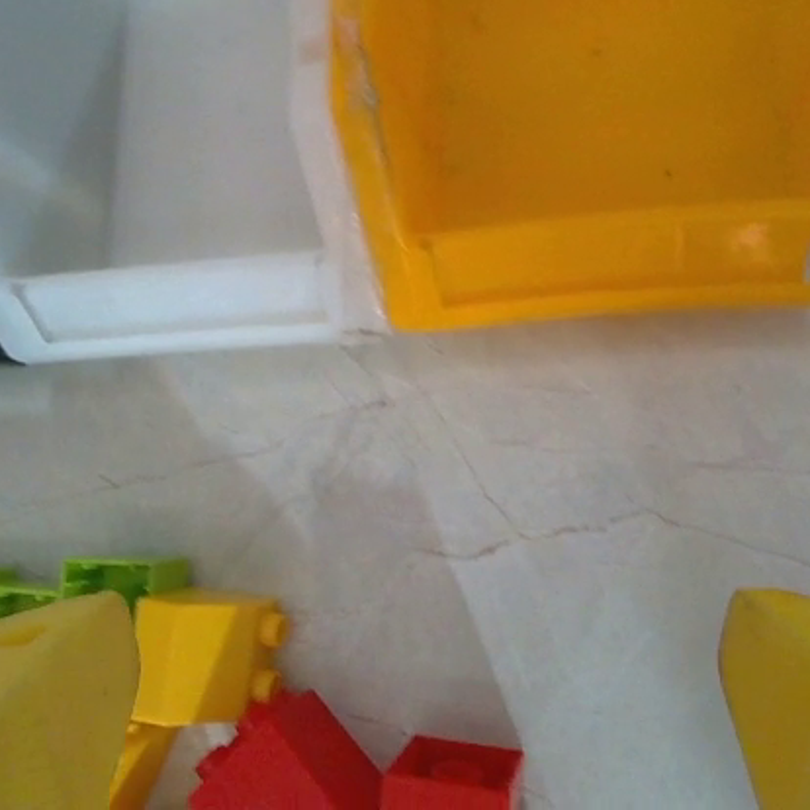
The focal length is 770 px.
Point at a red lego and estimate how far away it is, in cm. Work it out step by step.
Position in the image: (437, 775)
Opposite edges: (388, 772), (521, 772)
Span in the image = 521 - 388 = 133 px
Physical span: about 3.4 cm
Distance = focal length * physical span / span in the image = 770 * 3.4 / 133 = 19.7 cm
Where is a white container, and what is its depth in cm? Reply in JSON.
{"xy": [98, 163], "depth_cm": 26.7}
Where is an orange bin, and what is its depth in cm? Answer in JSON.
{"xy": [629, 90], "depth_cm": 23.3}
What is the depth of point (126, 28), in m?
0.286
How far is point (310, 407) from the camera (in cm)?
24.3
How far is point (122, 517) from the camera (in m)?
0.252
